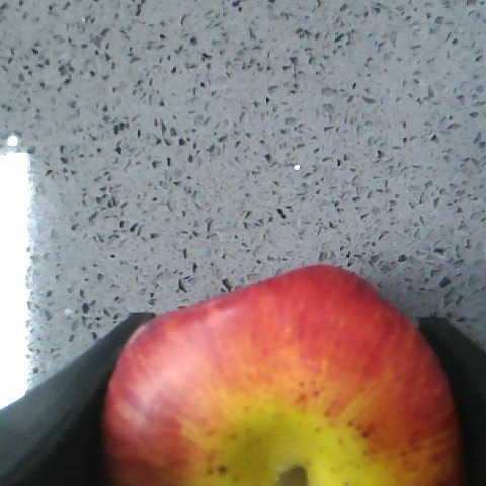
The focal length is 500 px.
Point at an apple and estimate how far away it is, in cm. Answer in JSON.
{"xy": [290, 380], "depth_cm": 7.7}
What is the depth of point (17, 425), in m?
0.072
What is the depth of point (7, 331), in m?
0.143
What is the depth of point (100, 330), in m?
0.142
